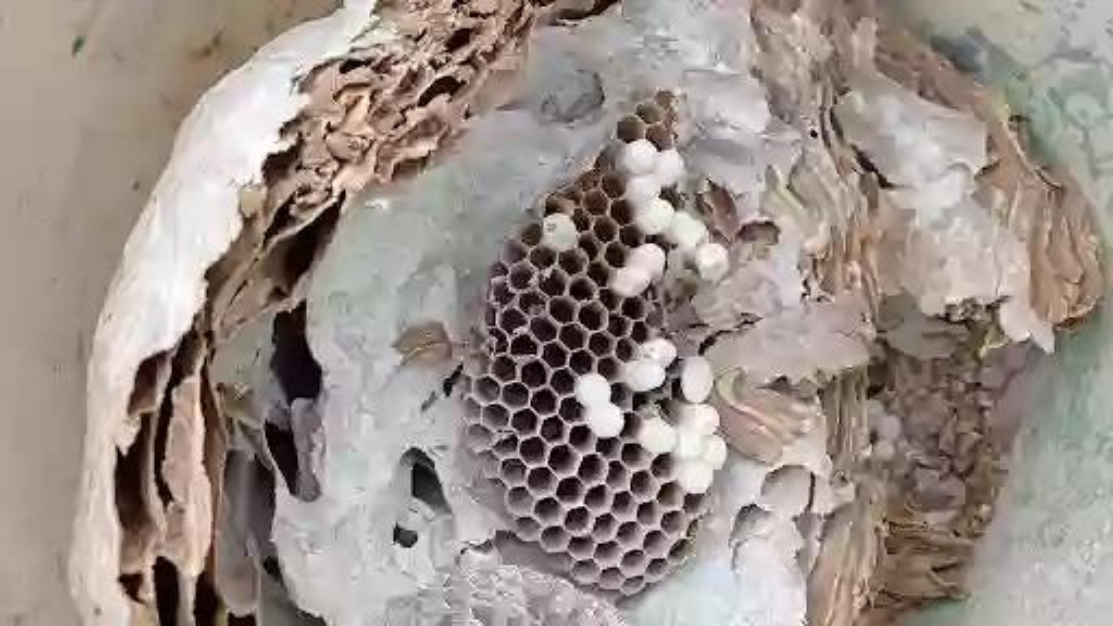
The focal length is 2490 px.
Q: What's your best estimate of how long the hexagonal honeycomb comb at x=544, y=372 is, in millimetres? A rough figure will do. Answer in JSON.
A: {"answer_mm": 88}
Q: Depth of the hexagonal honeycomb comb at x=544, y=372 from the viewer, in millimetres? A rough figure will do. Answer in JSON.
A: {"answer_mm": 476}
